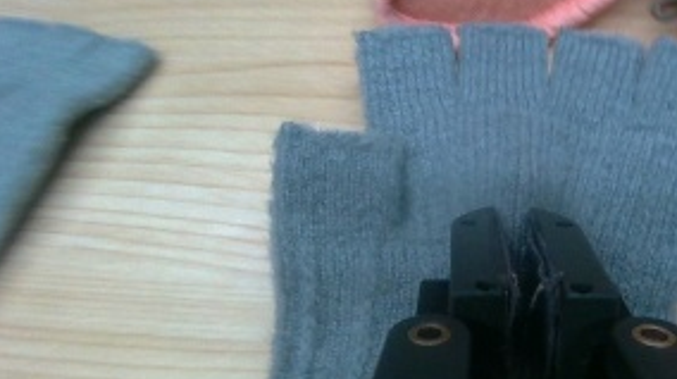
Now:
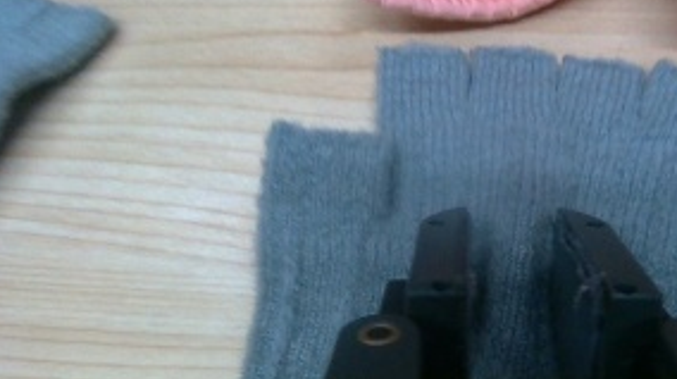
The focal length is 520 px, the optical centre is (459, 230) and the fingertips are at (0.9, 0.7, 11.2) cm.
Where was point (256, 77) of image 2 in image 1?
[287, 104]
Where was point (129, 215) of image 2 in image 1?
[175, 231]
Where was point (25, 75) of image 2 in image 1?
[78, 102]
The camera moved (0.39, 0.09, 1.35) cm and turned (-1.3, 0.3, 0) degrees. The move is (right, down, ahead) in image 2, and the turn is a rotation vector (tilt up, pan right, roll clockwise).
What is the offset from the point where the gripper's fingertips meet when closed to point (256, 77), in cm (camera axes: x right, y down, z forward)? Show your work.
Same point in image 1: (287, 104)
Lens distortion: small
Without the rotation = (287, 104) rotated by (1.3, -0.3, 0) degrees = (283, 91)
Disparity in x = 283 - 256 = 27 px
Pixels from centre = 283 - 459 = -176 px
Depth = (focal length × move right - pixels from centre × move ahead) / disparity = (520 × 0.39 - (-176) × 1.35) / 27 = (202.8 - (-237.6)) / 27 = 440.4 / 27 = 16.3 cm
Right of the camera = (x - centre x) × depth / focal length = (256 - 459) × 16.3 / 520 = -6.4 cm
Down from the camera = (y - centre y) × depth / focal length = (77 - 230) × 16.3 / 520 = -4.8 cm
From the fingertips = (right, down, depth) - fingertips = (-6.4, -4.8, 16.3) - (0.9, 0.7, 11.2) = (-7.3, -5.5, 5.1) cm
Between the fingers? no
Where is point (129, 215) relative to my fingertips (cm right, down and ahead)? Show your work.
Same point in image 1: (175, 231)
Lens distortion: small
Without the rotation = (175, 231) rotated by (1.3, -0.3, 0) degrees = (171, 219)
Disparity in x = 171 - 129 = 42 px
Pixels from centre = 171 - 459 = -288 px
Depth = (focal length × move right - pixels from centre × move ahead) / disparity = (520 × 0.39 - (-288) × 1.35) / 42 = (202.8 - (-388.8)) / 42 = 591.6 / 42 = 14.1 cm
Right of the camera = (x - centre x) × depth / focal length = (129 - 459) × 14.1 / 520 = -8.9 cm
Down from the camera = (y - centre y) × depth / focal length = (215 - 230) × 14.1 / 520 = -0.4 cm
From the fingertips = (right, down, depth) - fingertips = (-8.9, -0.4, 14.1) - (0.9, 0.7, 11.2) = (-9.8, -1.1, 2.9) cm
Between the fingers? no
